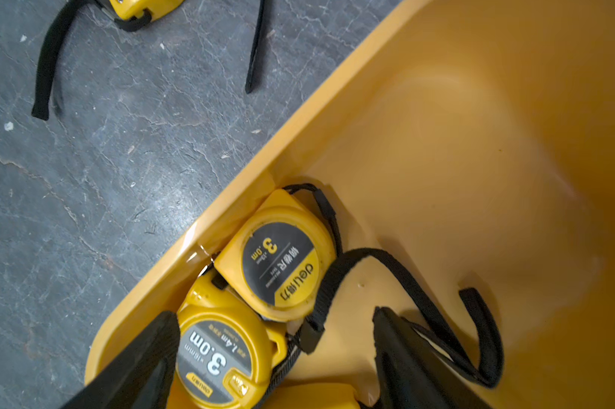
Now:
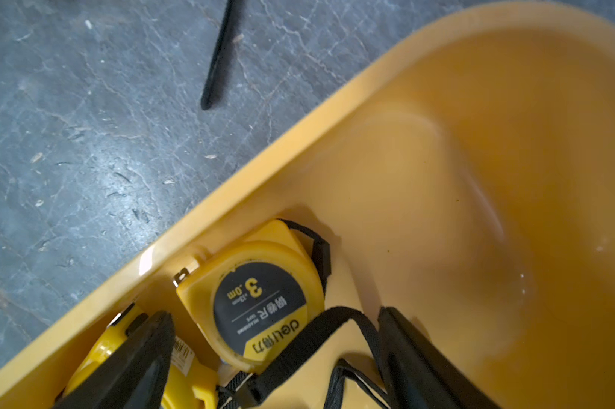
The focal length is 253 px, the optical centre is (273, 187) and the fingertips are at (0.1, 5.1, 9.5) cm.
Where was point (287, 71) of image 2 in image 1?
[312, 52]
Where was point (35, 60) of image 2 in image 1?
[128, 78]
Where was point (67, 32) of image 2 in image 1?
[148, 55]
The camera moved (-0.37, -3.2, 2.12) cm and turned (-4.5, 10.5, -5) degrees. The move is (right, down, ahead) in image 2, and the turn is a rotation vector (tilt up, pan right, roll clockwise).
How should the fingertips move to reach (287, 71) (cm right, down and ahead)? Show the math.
Same point in image 1: (312, 52)
Lens distortion: small
With the camera's turn undone = (312, 52) rotated by (4.5, -10.5, 5) degrees = (279, 30)
Parallax in y = 30 - 71 = -41 px
Pixels from centre = 30 - 187 = -157 px
Depth = (focal length * move down - pixels from centre * move ahead) / parallax = (253 * (-3.2) - (-157) * 2.12) / (-41) = (-809.6 - (-332.84)) / (-41) = -476.76 / (-41) = 11.6 cm
Right of the camera ≈ 0.6 cm
Down from the camera ≈ -5.0 cm
Offset = (right, down, depth) - fingertips = (0.6, -5.0, 11.6) - (0.1, 5.1, 9.5) = (0.5, -10.1, 2.1) cm
If I closed now, would that point be between the fingertips? no
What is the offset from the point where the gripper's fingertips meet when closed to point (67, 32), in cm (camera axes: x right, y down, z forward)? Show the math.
Same point in image 1: (148, 55)
Lens distortion: small
With the camera's turn undone = (148, 55) rotated by (4.5, -10.5, 5) degrees = (91, -4)
Parallax in y = -4 - 32 = -36 px
Pixels from centre = -4 - 187 = -191 px
Depth = (focal length * move down - pixels from centre * move ahead) / parallax = (253 * (-3.2) - (-191) * 2.12) / (-36) = (-809.6 - (-404.92)) / (-36) = -404.68 / (-36) = 11.2 cm
Right of the camera ≈ -9.1 cm
Down from the camera ≈ -6.4 cm
Offset = (right, down, depth) - fingertips = (-9.1, -6.4, 11.2) - (0.1, 5.1, 9.5) = (-9.2, -11.5, 1.7) cm
If I closed now, would that point be between the fingertips? no
